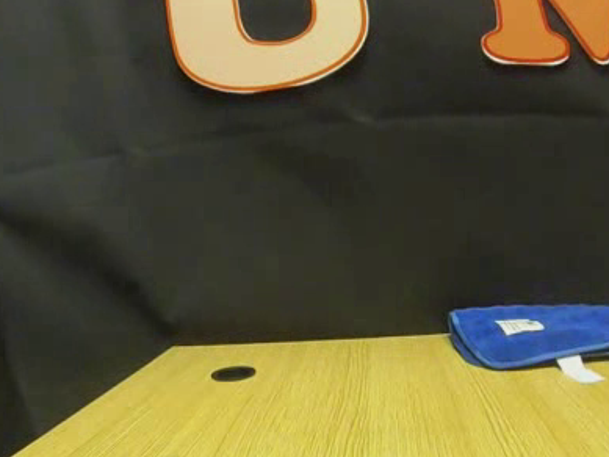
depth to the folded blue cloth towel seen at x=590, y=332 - 50.1cm
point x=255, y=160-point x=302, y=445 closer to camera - Point x=302, y=445
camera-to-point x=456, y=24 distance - 59.1cm
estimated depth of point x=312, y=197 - 64.7cm
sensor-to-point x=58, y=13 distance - 62.0cm
